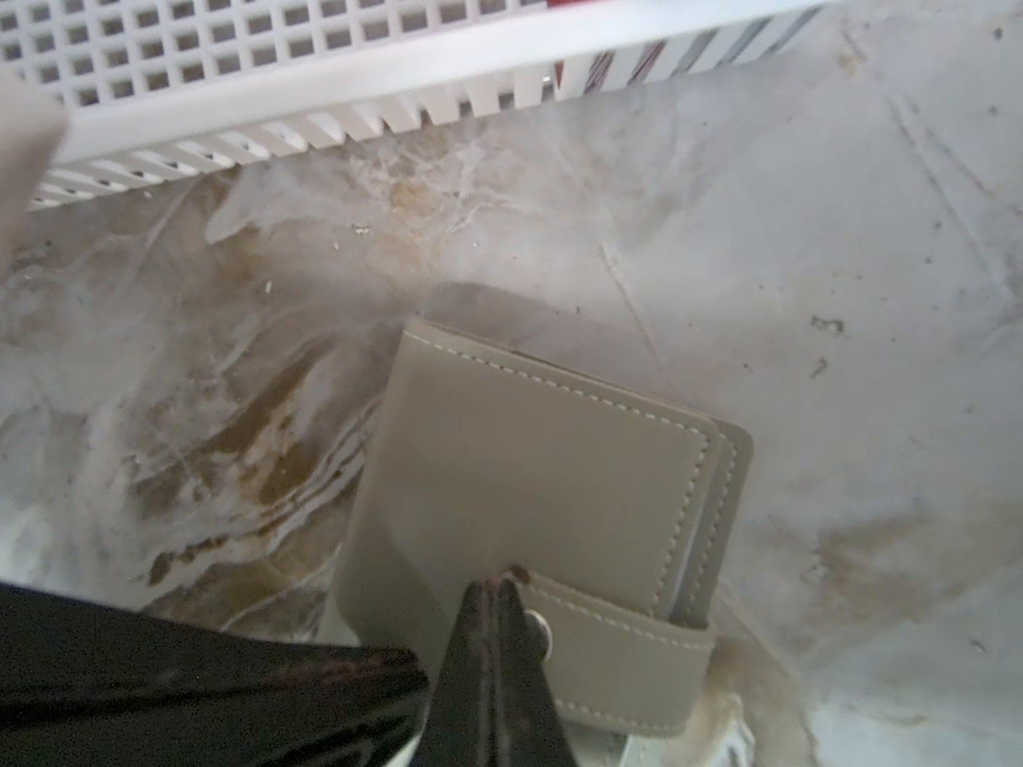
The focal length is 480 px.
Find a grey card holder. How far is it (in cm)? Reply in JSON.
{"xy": [536, 474], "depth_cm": 10.1}
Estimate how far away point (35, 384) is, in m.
0.129
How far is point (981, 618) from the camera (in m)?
0.107
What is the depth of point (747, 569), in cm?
11.2
